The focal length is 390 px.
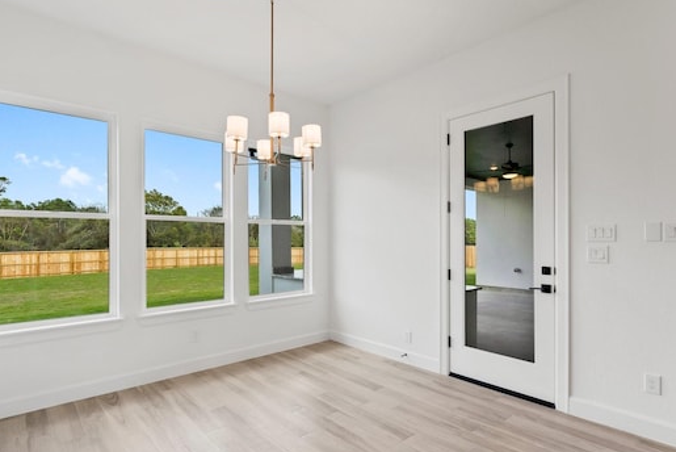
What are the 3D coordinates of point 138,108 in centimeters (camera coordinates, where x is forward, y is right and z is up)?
(356, -184, 108)

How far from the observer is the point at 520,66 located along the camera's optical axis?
3263mm

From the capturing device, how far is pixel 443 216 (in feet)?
12.4

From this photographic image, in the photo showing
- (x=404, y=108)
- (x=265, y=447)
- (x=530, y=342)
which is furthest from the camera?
(x=404, y=108)

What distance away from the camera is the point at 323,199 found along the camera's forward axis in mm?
5015

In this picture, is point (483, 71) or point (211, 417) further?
point (483, 71)

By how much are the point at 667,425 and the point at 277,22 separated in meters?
3.99

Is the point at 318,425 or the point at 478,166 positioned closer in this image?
the point at 318,425

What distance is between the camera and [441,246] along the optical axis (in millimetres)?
3769

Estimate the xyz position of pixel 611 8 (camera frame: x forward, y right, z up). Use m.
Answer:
(2.79, 1.92, 1.53)

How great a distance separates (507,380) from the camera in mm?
3291

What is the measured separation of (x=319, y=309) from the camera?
4.93 metres

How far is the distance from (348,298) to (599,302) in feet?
8.77

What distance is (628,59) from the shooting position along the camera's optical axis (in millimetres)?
2715

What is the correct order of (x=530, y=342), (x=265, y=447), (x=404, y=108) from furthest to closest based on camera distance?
(x=404, y=108) > (x=530, y=342) > (x=265, y=447)

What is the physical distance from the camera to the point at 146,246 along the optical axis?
3.61m

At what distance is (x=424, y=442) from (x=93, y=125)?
368 cm

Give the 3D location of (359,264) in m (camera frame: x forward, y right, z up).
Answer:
(4.66, 0.25, -0.47)

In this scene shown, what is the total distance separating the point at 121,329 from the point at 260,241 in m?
1.71

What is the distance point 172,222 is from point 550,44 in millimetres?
3661

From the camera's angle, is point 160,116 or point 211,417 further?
point 160,116

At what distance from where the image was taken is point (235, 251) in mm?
4138

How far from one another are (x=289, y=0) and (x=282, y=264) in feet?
9.46
